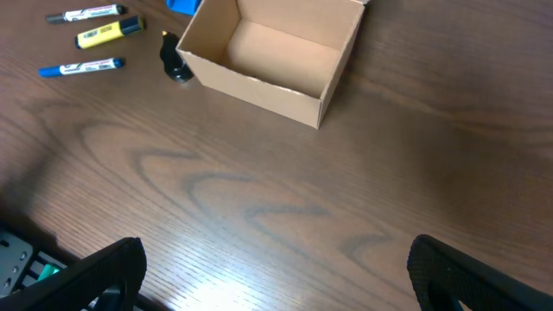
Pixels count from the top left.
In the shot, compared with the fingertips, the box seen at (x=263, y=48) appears higher.
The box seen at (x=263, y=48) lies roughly 400 millimeters from the fingertips.
